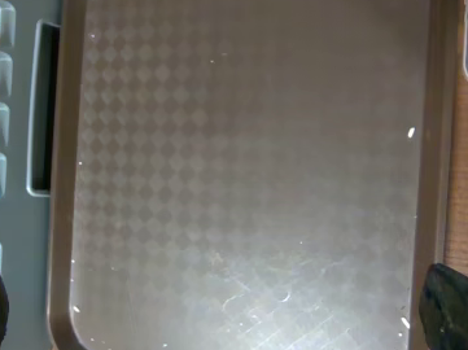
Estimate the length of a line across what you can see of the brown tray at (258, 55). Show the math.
Real span ≈ 30.1 cm
Edges: (54, 143), (447, 155)
Span in the image = √((447 − 54)² + (155 − 143)²) = 393 px
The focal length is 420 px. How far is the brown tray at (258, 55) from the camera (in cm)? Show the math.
Distance from the camera = focal length × real span ÷ span in the image = 420 × 30.1 ÷ 393 = 32.2 cm
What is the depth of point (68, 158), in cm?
37.0
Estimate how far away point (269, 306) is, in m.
0.300
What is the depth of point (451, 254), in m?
0.254
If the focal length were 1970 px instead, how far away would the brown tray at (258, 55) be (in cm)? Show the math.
Distance from the camera = focal length × real span ÷ span in the image = 1970 × 30.1 ÷ 393 = 150.9 cm
